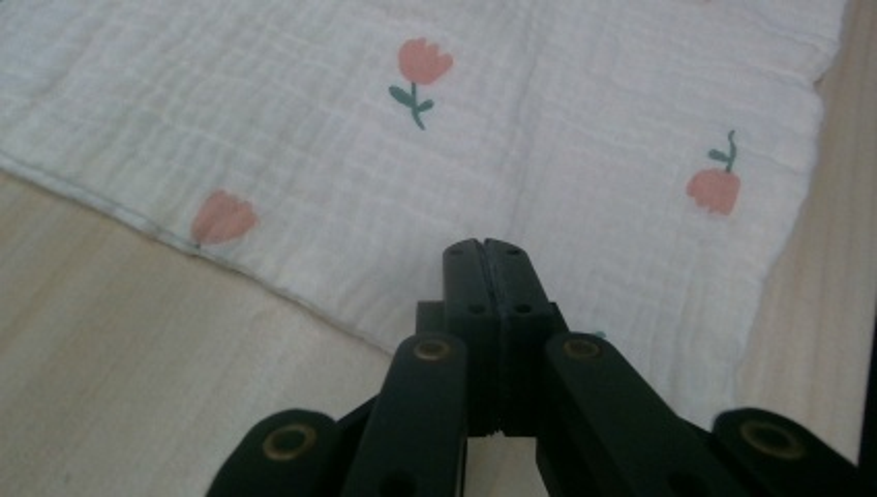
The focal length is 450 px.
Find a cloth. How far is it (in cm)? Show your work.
Pixel: (315, 139)
Endpoints: (106, 212), (797, 212)
Size in pixels = 797 - 106 = 691 px
True size ≈ 19.9 cm
Depth = focal length · true size / size in pixels = 450 · 19.9 / 691 = 13.0 cm
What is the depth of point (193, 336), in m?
0.107
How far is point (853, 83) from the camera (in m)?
0.159
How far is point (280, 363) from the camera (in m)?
0.107
